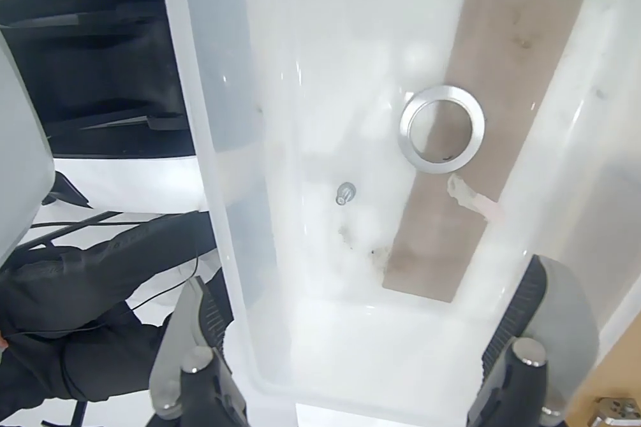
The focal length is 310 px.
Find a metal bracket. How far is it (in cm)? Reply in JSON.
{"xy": [617, 413], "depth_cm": 29.7}
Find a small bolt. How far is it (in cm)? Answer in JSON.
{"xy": [346, 194], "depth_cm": 22.2}
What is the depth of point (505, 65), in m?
0.169
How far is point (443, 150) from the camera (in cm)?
19.8
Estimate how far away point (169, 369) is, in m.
0.086
